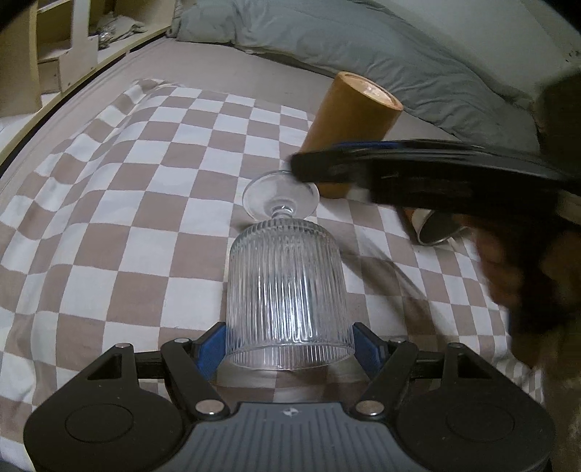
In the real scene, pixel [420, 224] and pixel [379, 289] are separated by 0.092 metres, point to point.
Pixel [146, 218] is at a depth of 0.194 metres.
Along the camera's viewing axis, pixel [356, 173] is 0.110 metres out.
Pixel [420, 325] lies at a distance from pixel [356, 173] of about 0.181 metres.
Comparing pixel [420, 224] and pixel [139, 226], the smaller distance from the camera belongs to pixel [139, 226].
